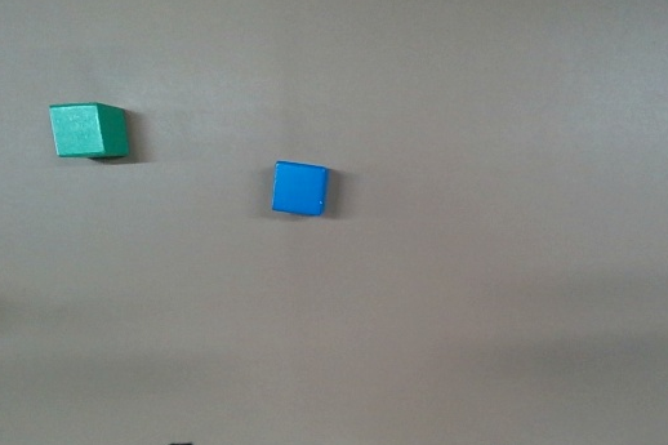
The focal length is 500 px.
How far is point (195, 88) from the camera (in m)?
0.53
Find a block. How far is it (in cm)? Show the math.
Pixel: (90, 128)
Opposite edges: (88, 103), (88, 156)
Apparent size = 156 - 103 = 53 px
Real size ≈ 5.1 cm
Depth = focal length · real size / apparent size = 500 · 5.1 / 53 = 48.1 cm
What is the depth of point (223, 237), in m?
0.56
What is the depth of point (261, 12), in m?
0.51
